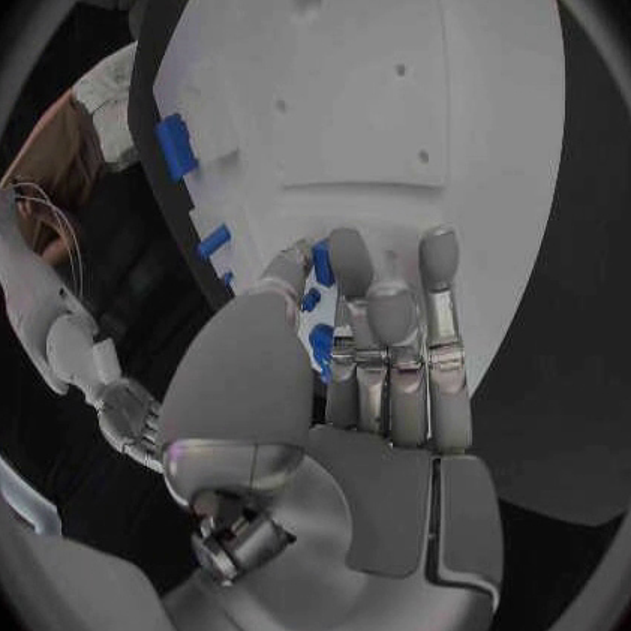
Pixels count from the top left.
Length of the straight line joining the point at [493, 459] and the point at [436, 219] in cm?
25 cm
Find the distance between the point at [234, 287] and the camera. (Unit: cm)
35 cm
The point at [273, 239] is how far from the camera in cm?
19 cm
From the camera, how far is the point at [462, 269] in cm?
9 cm
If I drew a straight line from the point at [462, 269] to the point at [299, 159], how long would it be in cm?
11 cm
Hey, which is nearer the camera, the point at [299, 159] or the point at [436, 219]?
the point at [436, 219]
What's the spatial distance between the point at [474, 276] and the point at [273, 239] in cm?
16 cm
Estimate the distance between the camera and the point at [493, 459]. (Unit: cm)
17 cm
